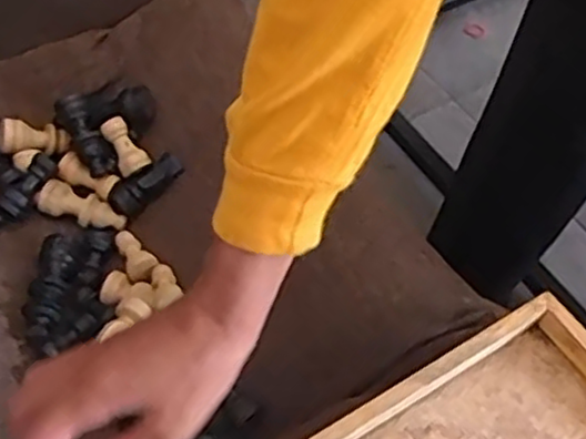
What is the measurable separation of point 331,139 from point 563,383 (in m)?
0.283

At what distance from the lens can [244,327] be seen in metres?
0.407

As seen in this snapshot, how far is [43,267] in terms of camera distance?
65.7 cm

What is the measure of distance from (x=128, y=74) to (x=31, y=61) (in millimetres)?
92

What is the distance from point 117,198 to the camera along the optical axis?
27.49 inches

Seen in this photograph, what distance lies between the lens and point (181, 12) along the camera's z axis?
77.4cm

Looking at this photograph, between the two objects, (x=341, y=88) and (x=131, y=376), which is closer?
(x=341, y=88)

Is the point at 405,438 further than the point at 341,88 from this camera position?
Yes

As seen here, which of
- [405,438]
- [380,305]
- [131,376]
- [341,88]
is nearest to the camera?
[341,88]

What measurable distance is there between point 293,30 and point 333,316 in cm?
31.4

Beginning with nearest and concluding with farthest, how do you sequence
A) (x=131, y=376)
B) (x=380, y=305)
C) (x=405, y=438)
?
(x=131, y=376) < (x=405, y=438) < (x=380, y=305)

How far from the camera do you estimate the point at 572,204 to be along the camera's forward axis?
0.770 m

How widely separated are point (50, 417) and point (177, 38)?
0.469 metres

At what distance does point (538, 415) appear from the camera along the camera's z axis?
1.667ft

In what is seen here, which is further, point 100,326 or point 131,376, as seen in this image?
point 100,326

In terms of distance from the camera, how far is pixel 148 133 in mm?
734

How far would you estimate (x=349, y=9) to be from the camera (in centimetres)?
31.5

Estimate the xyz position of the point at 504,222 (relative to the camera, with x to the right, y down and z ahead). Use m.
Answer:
(0.216, 0.002, 0.781)

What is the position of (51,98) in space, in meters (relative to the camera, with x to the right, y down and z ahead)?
(-0.239, -0.121, 0.744)

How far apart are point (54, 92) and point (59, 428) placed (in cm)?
43.7

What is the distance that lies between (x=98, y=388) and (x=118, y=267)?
288 millimetres

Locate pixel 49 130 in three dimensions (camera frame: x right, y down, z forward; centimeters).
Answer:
(-23.4, -8.6, 72.1)

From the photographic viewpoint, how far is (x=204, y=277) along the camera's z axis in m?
0.413
